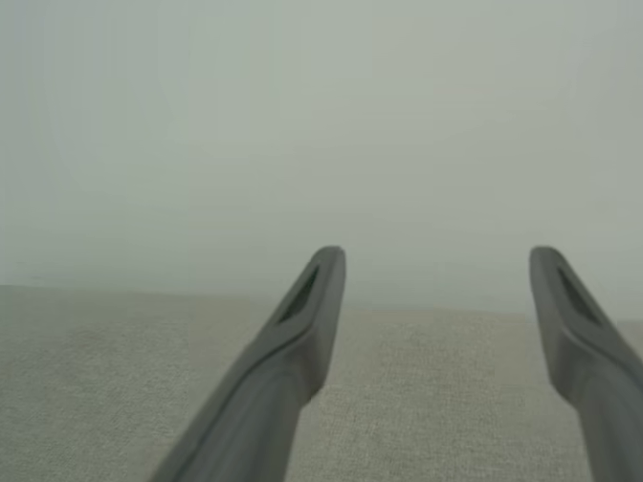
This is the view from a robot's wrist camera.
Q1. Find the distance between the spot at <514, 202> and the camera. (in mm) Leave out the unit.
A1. 577

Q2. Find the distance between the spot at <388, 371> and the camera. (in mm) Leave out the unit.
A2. 374

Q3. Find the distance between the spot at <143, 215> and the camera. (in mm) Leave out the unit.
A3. 768

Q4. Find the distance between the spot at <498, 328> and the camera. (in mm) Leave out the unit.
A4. 422

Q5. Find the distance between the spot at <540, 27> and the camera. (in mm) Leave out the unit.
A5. 492

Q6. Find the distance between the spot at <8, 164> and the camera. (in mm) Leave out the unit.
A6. 813

